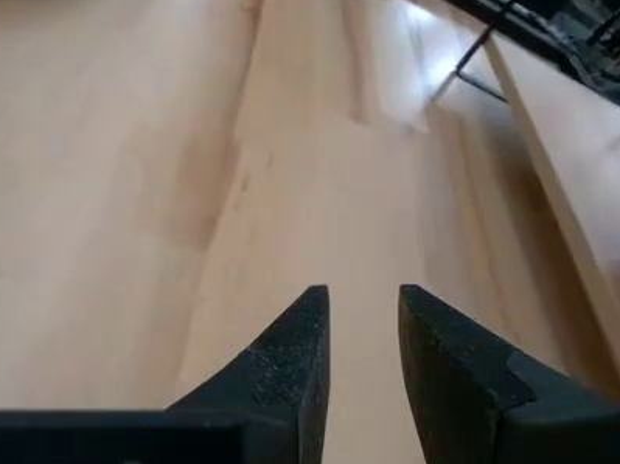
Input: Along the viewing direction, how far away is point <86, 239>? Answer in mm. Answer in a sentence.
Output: Measured from the camera, point <86, 239> is 184mm away.
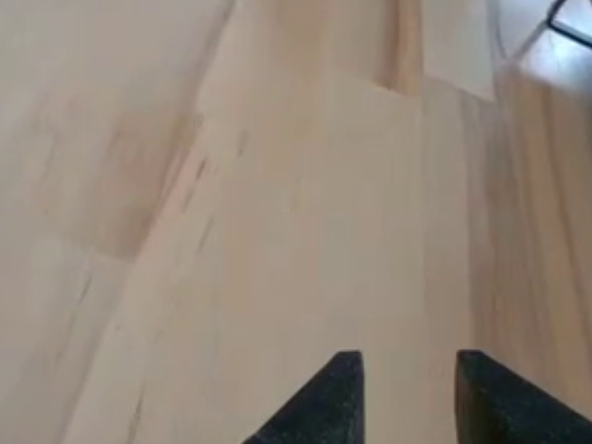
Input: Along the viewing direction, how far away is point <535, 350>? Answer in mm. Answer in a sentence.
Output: Measured from the camera, point <535, 350> is 227mm away.
